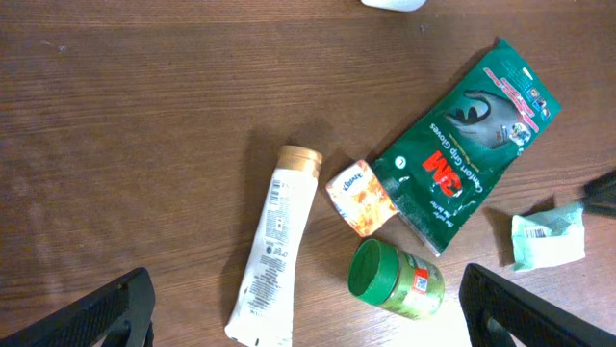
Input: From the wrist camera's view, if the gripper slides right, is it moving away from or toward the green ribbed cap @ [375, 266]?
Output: Toward.
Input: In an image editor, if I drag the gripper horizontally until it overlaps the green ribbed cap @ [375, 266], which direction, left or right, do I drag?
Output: Right.
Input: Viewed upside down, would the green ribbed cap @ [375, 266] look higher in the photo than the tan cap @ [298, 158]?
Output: Yes.
